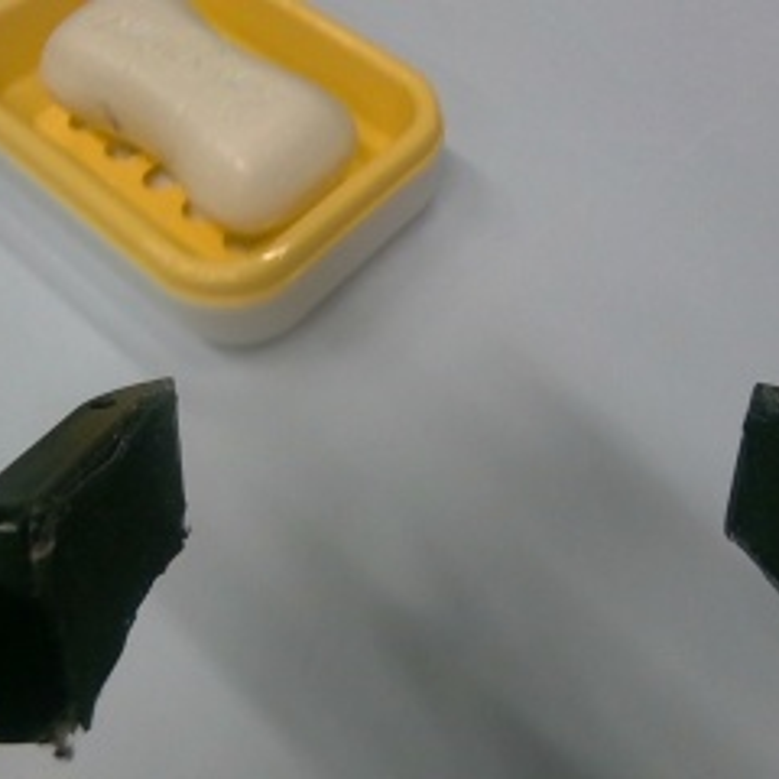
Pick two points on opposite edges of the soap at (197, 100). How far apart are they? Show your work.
Real size ≈ 3.8 cm
Endpoints: (159, 159), (235, 43)
Size in pixels = √((235 - 159)² + (159 - 43)²) = 139 px
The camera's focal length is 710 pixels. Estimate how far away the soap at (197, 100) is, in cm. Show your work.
Depth = focal length × real size / size in pixels = 710 × 3.8 / 139 = 19.4 cm
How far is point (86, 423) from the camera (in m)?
0.081
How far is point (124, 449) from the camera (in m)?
0.078
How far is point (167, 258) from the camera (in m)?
0.165
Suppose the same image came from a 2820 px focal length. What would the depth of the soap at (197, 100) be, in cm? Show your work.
Depth = focal length × real size / size in pixels = 2820 × 3.8 / 139 = 77.1 cm
